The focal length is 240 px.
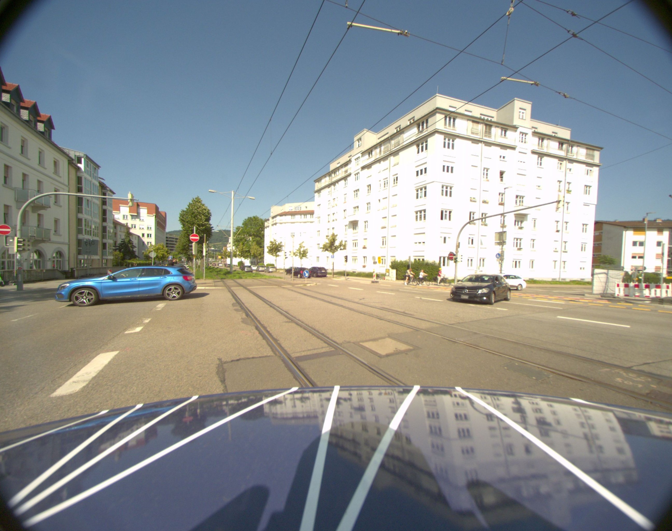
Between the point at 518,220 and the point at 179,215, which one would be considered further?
the point at 518,220

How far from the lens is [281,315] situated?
25.9 ft

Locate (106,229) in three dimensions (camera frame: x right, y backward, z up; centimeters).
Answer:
(-4010, -4092, 667)

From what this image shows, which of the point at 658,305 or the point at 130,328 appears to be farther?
the point at 658,305

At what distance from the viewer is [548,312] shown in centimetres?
1011

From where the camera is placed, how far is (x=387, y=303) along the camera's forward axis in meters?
11.2

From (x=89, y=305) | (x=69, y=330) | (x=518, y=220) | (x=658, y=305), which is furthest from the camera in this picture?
(x=518, y=220)

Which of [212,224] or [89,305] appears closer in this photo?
[89,305]

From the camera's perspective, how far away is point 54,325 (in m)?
6.64

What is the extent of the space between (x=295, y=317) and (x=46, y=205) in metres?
32.5

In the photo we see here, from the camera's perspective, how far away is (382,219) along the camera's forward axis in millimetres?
34666

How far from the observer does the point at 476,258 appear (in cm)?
2933

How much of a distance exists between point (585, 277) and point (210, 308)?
164 ft

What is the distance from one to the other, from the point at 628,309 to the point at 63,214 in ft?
166

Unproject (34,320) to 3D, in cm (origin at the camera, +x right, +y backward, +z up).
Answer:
(-921, -717, -159)

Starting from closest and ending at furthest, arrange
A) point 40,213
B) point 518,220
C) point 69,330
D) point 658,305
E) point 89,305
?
point 69,330 < point 89,305 < point 658,305 < point 40,213 < point 518,220

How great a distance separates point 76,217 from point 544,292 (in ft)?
179

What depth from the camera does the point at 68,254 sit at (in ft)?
95.9

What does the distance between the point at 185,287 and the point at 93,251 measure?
23.0 m

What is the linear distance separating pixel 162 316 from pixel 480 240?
32.4m

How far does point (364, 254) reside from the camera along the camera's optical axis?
38.1 m

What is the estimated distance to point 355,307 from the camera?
9.56m

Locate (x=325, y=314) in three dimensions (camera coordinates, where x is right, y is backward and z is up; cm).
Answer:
(-41, -820, -161)
